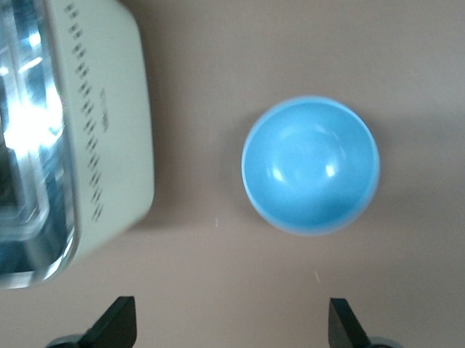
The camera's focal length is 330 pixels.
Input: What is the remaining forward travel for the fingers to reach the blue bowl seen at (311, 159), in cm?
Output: around 21 centimetres
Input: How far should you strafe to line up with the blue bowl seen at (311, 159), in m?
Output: right: 0.07 metres
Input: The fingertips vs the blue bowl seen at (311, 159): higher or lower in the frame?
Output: lower
